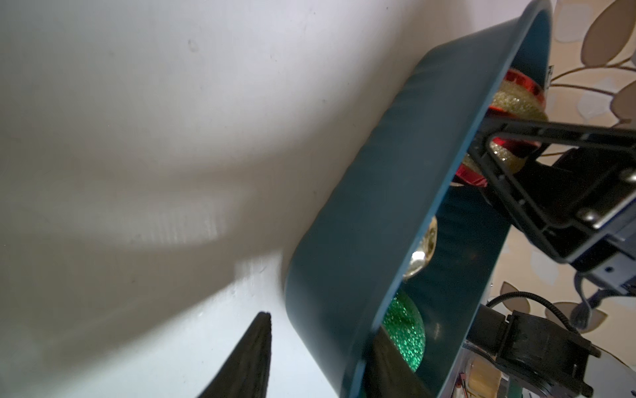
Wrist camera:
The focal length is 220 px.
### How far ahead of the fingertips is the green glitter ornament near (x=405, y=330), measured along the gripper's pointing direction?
25 mm

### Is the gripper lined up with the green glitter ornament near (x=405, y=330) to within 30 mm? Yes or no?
No

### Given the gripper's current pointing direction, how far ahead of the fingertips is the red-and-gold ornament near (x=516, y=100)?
80 mm

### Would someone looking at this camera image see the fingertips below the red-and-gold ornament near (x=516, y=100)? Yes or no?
Yes

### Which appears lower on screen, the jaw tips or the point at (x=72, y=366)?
The point at (x=72, y=366)

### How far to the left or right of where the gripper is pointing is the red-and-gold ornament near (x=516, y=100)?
Right: 119 mm

